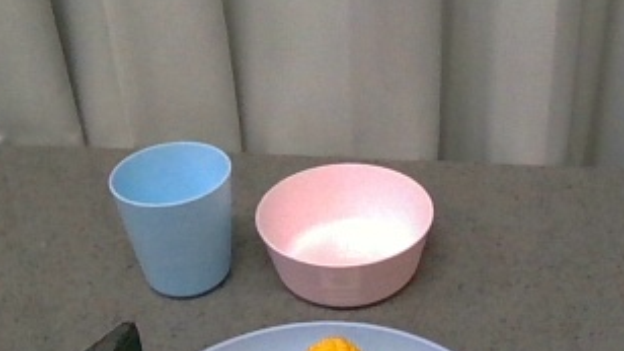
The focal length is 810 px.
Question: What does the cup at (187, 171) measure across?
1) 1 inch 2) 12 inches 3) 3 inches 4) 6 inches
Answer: 3

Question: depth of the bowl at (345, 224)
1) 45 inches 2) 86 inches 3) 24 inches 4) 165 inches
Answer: 3

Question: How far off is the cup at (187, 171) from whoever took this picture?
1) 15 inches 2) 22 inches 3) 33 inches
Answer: 2

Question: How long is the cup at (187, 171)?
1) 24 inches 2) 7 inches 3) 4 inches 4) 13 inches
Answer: 3

